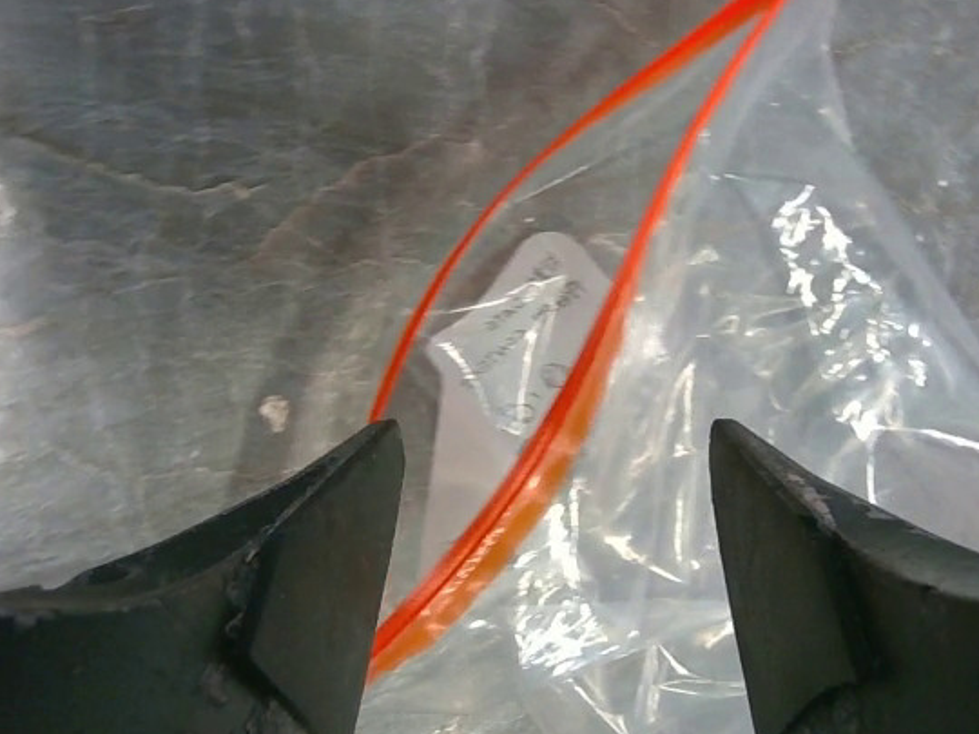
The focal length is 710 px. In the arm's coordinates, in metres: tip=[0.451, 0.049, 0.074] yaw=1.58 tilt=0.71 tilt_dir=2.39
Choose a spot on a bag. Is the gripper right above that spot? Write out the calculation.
Bag: pixel (698, 260)
Going straight down, the gripper lands at: (550, 427)
Error right in the picture: about 0.094 m
Error up in the picture: about 0.007 m
Picture right, in the arm's axes = (cos(yaw), sin(yaw)) = (cos(1.58), sin(1.58)) = (-0.009, 1.000)
Picture up, in the arm's axes = (-sin(yaw), cos(yaw)) = (-1.000, -0.009)
Move = error right * picture right + error up * picture up = 0.094 * (-0.009, 1.000) + 0.007 * (-1.000, -0.009) = (-0.008, 0.094) m
Goal = tip + move = (0.451, 0.049) + (-0.008, 0.094) = (0.443, 0.143) m
Distance to move = sqrt((-0.008)^2 + 0.094^2) = 0.094 m
Lined up (within 0.02 m)? 0.094 >= 0.02, so no
